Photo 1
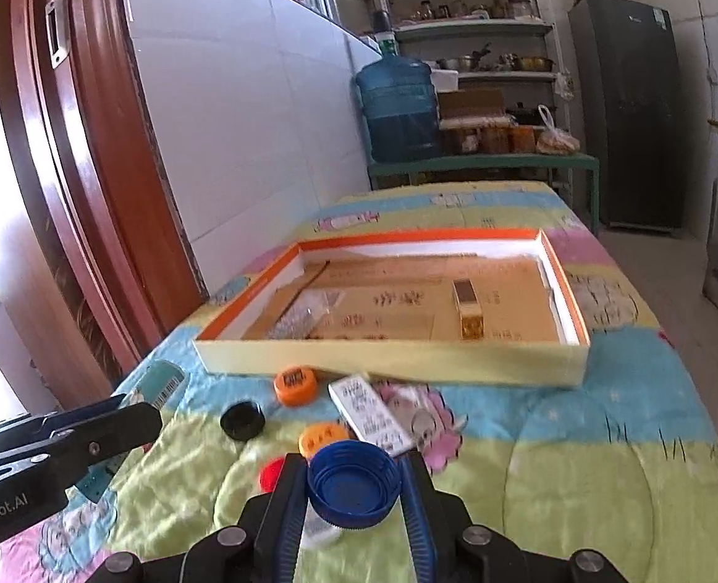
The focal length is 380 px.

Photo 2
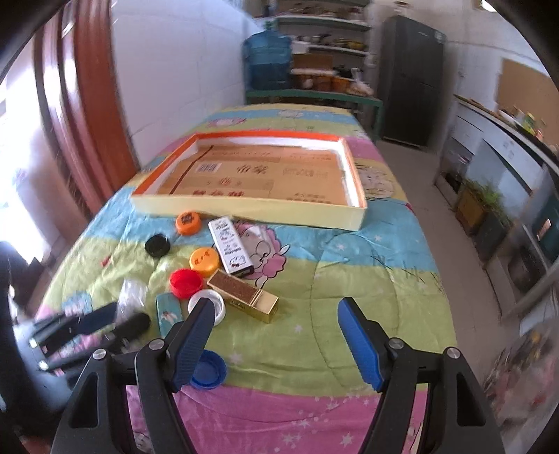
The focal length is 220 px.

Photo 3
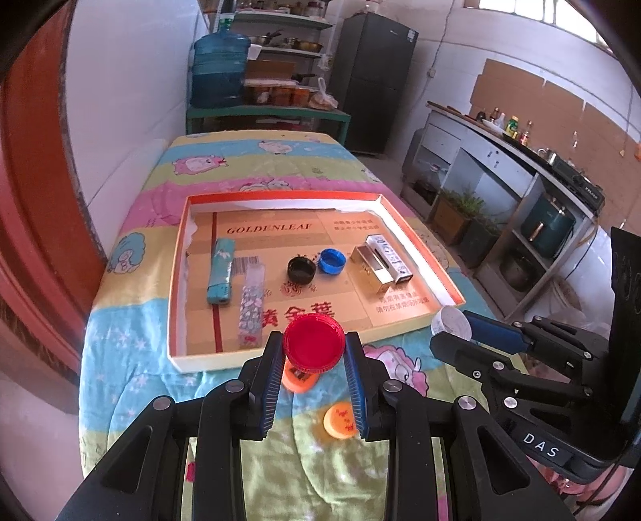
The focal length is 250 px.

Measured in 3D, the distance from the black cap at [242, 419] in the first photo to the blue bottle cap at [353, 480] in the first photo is 0.15 metres.
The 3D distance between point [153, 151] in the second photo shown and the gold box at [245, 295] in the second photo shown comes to 0.44 metres.
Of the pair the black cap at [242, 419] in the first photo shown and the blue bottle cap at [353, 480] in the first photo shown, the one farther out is the black cap.
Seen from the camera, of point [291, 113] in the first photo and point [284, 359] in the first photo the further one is point [291, 113] in the first photo.
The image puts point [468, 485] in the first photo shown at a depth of 0.17 metres.
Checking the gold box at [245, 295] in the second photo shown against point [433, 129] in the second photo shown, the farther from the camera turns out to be point [433, 129] in the second photo shown.
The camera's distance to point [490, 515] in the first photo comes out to 0.15 metres.
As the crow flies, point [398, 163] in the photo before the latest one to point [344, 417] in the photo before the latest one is 1.90 metres.
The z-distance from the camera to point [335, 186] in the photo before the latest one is 0.29 metres.
